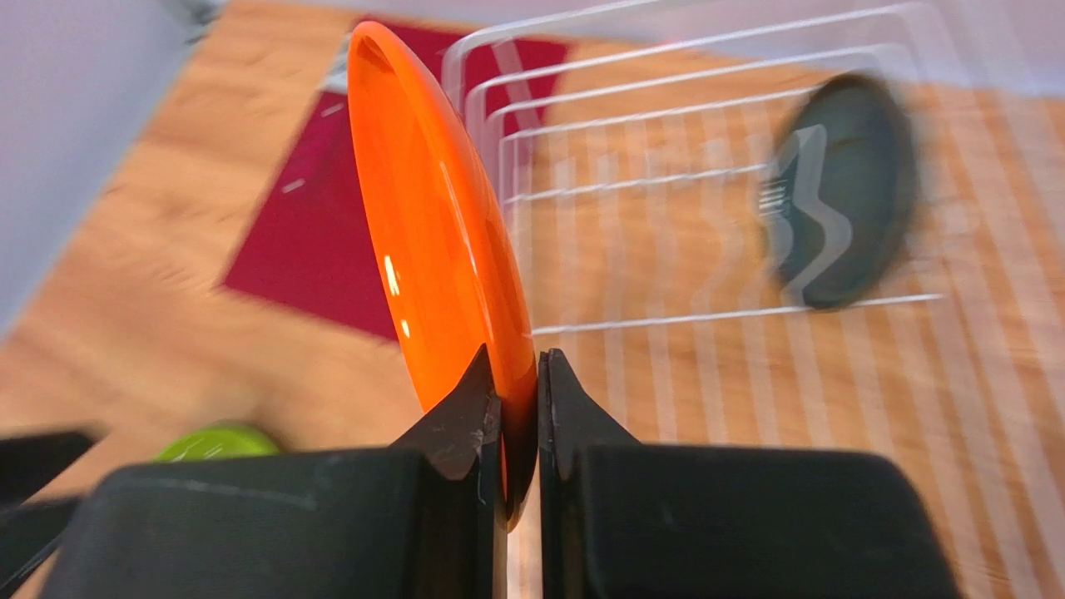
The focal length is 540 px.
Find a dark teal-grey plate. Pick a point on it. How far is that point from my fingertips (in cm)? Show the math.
Where the fingertips would meet: at (523, 359), depth: about 14.9 cm
Dark teal-grey plate: at (839, 187), depth: about 30.6 cm
Forward = object depth - fingertip depth = 30.6 - 14.9 = 15.7 cm
Right of the fingertips: about 18.1 cm
Down from the fingertips: about -8.1 cm
Straight-line distance = sqrt(forward^2 + right^2 + down^2) = sqrt(15.7^2 + 18.1^2 + (-8.1)^2) = 25.3 cm
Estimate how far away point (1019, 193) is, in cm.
36.2
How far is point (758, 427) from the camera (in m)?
0.349
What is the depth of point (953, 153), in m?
0.381
